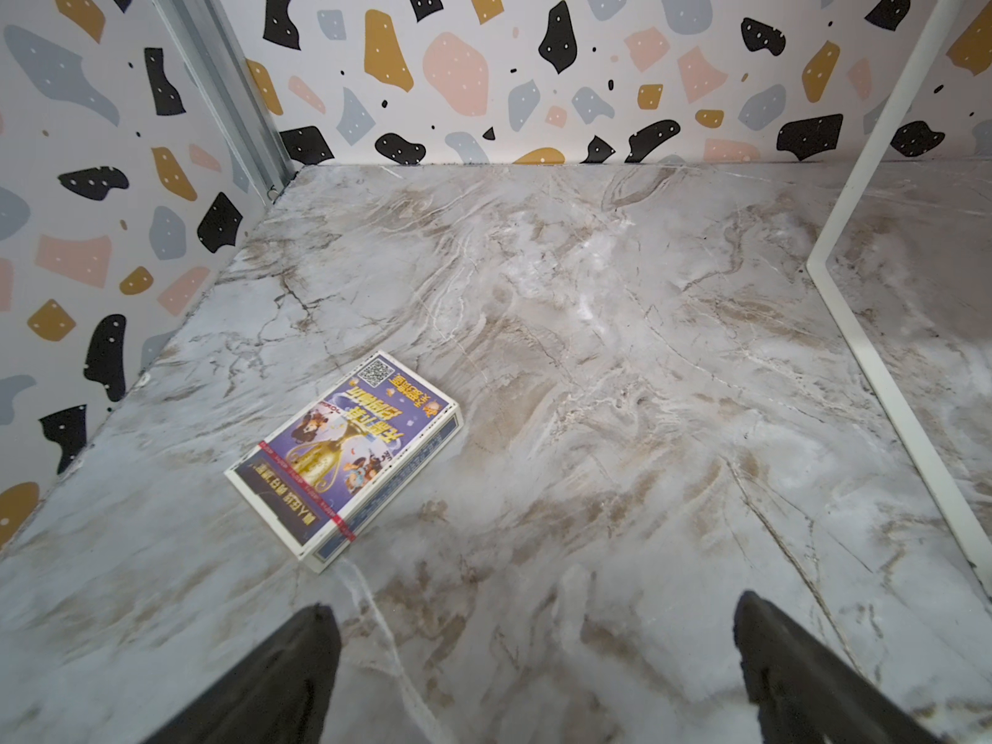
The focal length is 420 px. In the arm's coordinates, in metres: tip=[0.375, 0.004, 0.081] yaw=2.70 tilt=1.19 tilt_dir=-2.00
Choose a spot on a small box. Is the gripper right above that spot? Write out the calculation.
Small box: at (335, 463)
Spot straight below the gripper: (541, 678)
Offset right in the picture: about -0.089 m
Offset up in the picture: about 0.072 m
Picture right, in the arm's axes = (cos(yaw), sin(yaw)) = (cos(2.70), sin(2.70)) = (-0.904, 0.427)
Picture up, in the arm's axes = (-sin(yaw), cos(yaw)) = (-0.427, -0.904)
Move = offset right * picture right + offset up * picture up = -0.089 * (-0.904, 0.427) + 0.072 * (-0.427, -0.904) = (0.050, -0.103) m
New position = tip + move = (0.375, 0.004) + (0.050, -0.103) = (0.425, -0.099) m
Distance to move = sqrt(0.050^2 + (-0.103)^2) = 0.114 m
Lined up (within 0.02 m)? 0.114 >= 0.02, so no
